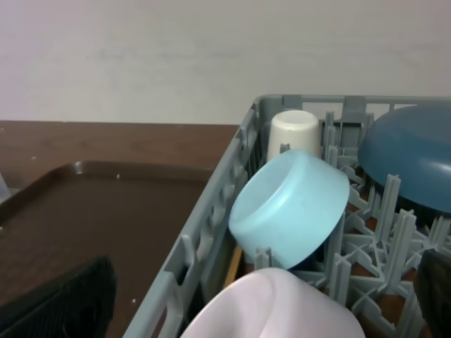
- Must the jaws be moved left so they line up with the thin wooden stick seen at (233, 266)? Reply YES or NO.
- YES.
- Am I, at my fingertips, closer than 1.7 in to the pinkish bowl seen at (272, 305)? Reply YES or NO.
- NO.
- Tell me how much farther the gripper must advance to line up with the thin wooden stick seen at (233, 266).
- 151 mm.
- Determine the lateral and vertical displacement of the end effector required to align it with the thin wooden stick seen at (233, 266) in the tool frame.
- 26 mm left, 133 mm down.
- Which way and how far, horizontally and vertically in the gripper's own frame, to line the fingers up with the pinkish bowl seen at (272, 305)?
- 6 mm right, 60 mm down.
